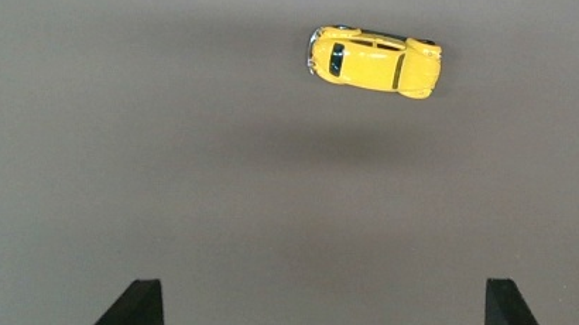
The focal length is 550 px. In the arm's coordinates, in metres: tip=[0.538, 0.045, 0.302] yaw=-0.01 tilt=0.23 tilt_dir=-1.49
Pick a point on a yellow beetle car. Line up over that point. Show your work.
Yellow beetle car: at (370, 60)
Where the gripper would land: (339, 52)
Offset right in the picture ≈ 0.024 m
Offset up in the picture ≈ -0.006 m
Picture right, in the arm's axes = (cos(yaw), sin(yaw)) = (cos(-0.01), sin(-0.01)) = (1.000, -0.010)
Picture up, in the arm's axes = (-sin(yaw), cos(yaw)) = (0.010, 1.000)
Move = offset right · picture right + offset up · picture up = 0.024 · (1.000, -0.010) + (-0.006) · (0.010, 1.000) = (0.024, -0.006) m
Target = tip + move = (0.538, 0.045) + (0.024, -0.006) = (0.562, 0.039) m
Distance to move = √(0.024² + (-0.006)²) = 0.025 m
Lined up before moving (within 0.02 m)? 0.025 ≥ 0.02, so no
